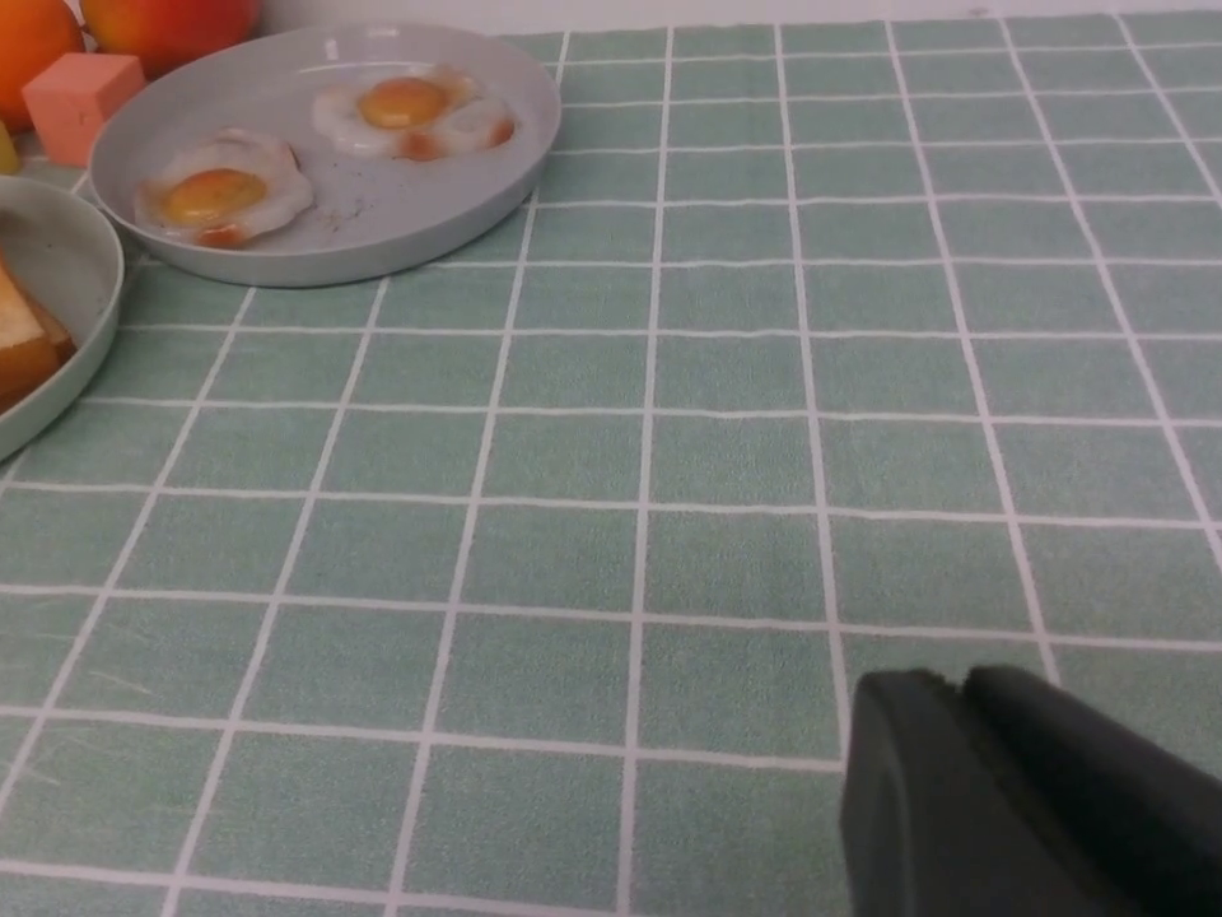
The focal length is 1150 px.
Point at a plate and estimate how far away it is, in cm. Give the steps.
Pixel: (401, 208)
Endpoints: (93, 186), (559, 124)
Apparent span = √((559 - 93)² + (186 - 124)²) = 470 px
Physical span ≈ 18.1 cm
Depth = focal length × physical span / apparent span = 1150 × 18.1 / 470 = 44.3 cm
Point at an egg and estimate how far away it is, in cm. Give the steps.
Pixel: (418, 116)
Endpoints: (318, 132), (501, 99)
Apparent span = √((501 - 318)² + (132 - 99)²) = 186 px
Physical span ≈ 7.8 cm
Depth = focal length × physical span / apparent span = 1150 × 7.8 / 186 = 48.2 cm
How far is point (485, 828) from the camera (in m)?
0.253
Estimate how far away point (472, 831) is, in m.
0.253
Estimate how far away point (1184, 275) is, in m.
0.368
